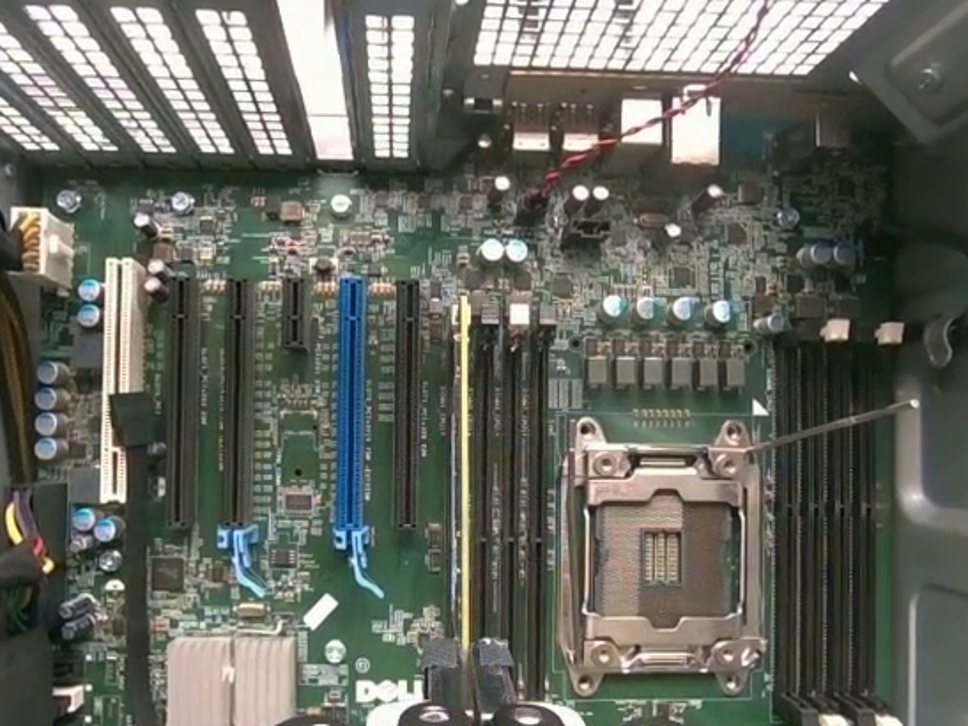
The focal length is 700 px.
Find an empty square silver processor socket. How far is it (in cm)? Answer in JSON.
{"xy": [659, 556], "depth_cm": 25.8}
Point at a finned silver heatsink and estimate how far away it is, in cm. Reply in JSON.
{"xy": [230, 687], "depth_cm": 24.7}
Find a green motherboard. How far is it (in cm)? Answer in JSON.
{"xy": [284, 528], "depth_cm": 25.7}
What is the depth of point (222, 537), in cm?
24.3
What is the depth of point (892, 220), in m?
0.268
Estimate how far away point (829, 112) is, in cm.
24.3
